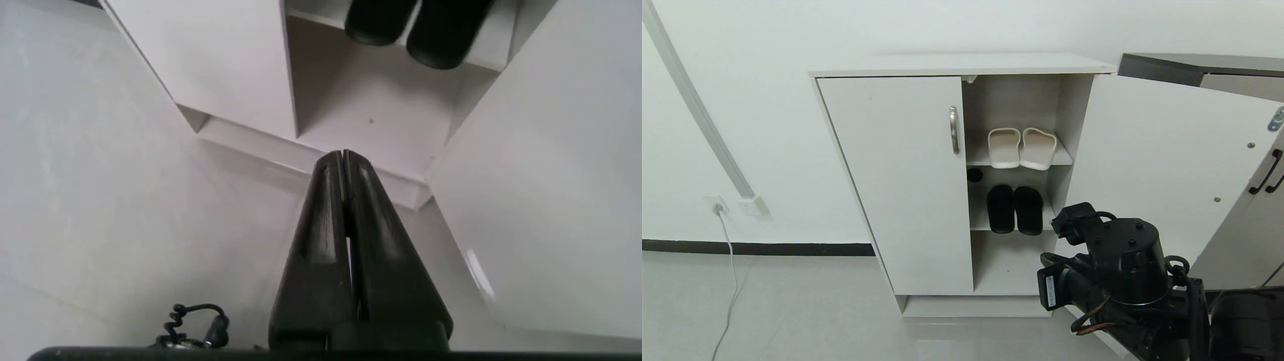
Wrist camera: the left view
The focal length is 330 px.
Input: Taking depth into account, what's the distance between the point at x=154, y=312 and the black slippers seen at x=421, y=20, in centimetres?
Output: 70.9cm.
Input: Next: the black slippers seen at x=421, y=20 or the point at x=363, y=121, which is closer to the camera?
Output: The black slippers seen at x=421, y=20.
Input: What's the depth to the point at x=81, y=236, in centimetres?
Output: 71.6cm.
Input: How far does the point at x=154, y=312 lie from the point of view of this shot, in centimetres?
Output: 66.1cm.
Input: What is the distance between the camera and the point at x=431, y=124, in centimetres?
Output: 62.7cm.
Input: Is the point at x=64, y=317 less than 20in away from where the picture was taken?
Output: No.
